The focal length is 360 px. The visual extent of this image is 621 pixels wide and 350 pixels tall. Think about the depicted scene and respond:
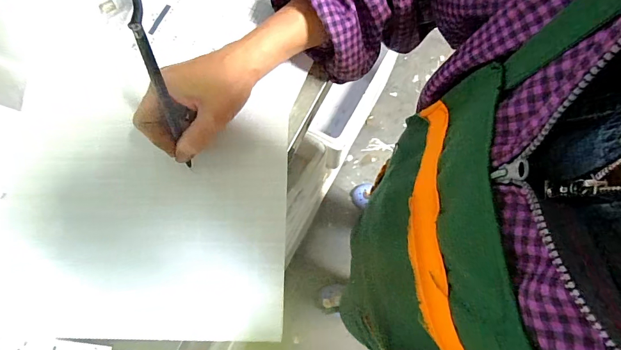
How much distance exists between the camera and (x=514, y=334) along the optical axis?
0.189 meters

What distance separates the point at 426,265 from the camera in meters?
0.267

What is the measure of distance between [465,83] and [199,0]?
12.12 inches

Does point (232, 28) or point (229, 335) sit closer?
point (229, 335)

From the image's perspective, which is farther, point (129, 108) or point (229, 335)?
point (129, 108)

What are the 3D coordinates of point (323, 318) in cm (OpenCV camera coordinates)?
(4.4, 48.5, 122.4)

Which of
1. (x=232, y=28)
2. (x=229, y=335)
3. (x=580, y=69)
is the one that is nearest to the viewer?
(x=580, y=69)

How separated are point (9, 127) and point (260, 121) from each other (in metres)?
0.269

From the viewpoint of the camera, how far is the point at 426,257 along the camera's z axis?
0.878ft

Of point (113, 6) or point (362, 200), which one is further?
point (362, 200)

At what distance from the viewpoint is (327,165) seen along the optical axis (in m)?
1.006

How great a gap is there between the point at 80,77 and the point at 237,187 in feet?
0.709

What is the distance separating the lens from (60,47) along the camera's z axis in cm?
40.5

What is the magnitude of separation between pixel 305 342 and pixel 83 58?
1.070 meters

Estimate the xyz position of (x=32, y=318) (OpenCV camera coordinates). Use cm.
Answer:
(-26.2, 13.5, 34.0)

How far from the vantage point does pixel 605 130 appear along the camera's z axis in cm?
16.9

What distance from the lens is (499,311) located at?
0.649 ft

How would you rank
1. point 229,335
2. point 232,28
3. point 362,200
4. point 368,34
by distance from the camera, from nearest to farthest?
point 229,335
point 368,34
point 232,28
point 362,200

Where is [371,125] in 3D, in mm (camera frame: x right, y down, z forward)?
(240, -192, 1419)

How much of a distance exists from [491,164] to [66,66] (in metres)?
0.436

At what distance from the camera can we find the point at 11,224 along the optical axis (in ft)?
1.189

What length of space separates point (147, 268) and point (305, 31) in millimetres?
270

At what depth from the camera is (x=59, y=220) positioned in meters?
0.362
